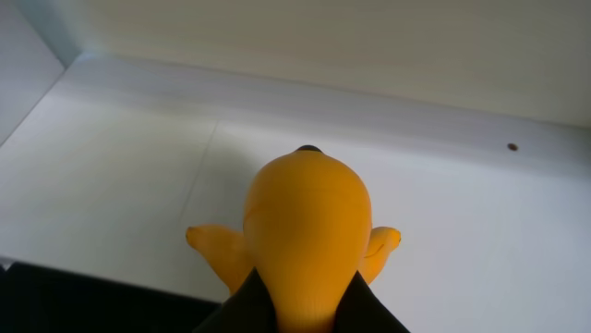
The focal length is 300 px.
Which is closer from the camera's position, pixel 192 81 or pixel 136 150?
pixel 136 150

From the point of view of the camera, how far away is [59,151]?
23.4 cm

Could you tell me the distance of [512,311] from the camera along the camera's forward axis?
0.181 meters

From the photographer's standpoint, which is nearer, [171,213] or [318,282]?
[318,282]

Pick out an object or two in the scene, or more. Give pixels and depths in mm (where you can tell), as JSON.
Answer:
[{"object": "white shelf floor", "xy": [112, 186], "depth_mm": 220}, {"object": "orange plush toy", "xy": [307, 232]}]

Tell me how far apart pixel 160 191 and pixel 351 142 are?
0.153 m

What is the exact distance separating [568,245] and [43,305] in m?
0.344

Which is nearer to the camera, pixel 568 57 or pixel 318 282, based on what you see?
pixel 318 282

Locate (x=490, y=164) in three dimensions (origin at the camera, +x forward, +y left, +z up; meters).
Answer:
(0.239, -0.162, 0.003)

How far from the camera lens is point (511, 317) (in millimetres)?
179

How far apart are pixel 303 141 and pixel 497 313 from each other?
0.171 m

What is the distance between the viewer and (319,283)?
0.233 ft

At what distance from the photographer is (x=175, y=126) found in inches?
9.87

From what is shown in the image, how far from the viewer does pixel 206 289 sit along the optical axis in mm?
184

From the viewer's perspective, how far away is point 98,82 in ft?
0.902

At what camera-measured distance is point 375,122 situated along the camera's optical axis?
25.8cm

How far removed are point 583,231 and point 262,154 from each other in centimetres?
23.7

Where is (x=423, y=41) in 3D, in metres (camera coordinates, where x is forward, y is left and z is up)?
(0.225, -0.102, 0.095)
